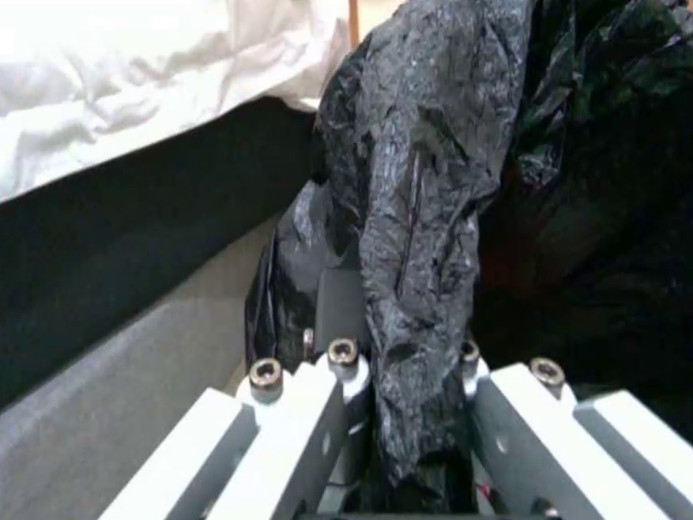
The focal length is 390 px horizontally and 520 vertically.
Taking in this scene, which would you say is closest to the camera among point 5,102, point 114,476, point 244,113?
point 5,102

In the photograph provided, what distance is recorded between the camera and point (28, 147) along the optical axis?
0.808 feet

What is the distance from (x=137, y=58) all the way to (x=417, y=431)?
1.035ft

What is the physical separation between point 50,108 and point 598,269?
0.341 metres

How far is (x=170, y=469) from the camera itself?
69 mm

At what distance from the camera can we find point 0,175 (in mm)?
234

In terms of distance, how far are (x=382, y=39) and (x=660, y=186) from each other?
14.7cm

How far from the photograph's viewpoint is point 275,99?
532mm

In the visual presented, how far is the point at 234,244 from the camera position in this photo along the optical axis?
502 millimetres

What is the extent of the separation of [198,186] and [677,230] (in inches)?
15.85

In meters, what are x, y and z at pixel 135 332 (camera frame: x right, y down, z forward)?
(-0.203, 0.052, 0.367)

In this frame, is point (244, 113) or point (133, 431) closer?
point (133, 431)

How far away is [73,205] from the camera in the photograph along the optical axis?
30.1cm

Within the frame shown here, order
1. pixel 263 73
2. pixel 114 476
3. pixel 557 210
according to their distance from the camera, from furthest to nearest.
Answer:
pixel 263 73
pixel 114 476
pixel 557 210

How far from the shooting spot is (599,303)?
0.201 m

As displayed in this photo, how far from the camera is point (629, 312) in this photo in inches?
7.84

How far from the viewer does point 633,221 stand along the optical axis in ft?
0.608

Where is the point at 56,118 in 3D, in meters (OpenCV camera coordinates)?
(-0.198, -0.072, 0.258)

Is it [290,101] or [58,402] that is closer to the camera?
[58,402]

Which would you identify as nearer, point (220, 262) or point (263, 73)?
point (263, 73)

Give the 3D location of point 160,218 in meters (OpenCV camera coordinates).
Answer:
(-0.185, -0.031, 0.380)

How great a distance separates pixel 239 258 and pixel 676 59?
1.510 feet

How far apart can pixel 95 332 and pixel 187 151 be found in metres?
0.158
